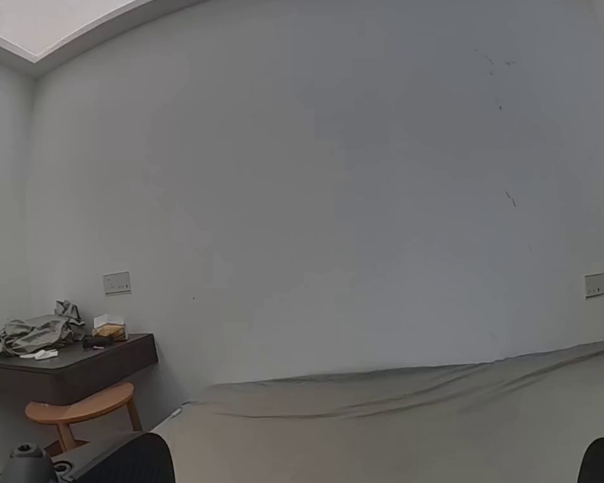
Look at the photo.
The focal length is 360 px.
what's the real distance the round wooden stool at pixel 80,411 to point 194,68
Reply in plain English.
I get 4.9 ft.
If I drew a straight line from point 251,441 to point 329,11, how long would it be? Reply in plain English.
That's roughly 5.7 ft.
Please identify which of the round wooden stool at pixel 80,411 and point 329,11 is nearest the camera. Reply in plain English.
That's the round wooden stool at pixel 80,411.
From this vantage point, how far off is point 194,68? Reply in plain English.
Estimated at 5.3 ft.
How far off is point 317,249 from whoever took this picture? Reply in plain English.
Close to 4.7 ft.
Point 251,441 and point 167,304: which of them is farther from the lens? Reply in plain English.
That would be point 167,304.
